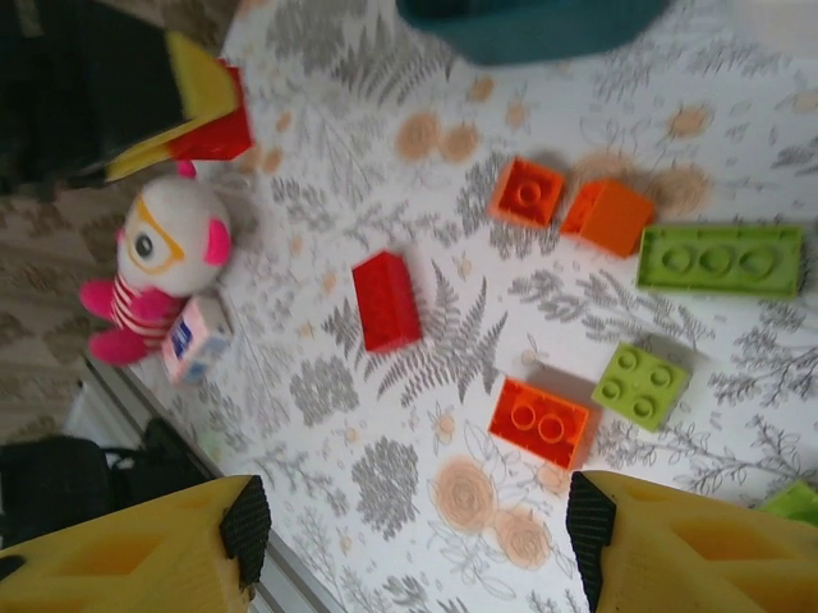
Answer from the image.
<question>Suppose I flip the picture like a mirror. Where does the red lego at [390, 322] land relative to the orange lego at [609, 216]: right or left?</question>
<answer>Right</answer>
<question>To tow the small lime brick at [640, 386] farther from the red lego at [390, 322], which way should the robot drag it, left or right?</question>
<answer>Right</answer>
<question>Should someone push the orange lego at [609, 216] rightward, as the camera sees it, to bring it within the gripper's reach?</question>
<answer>No</answer>
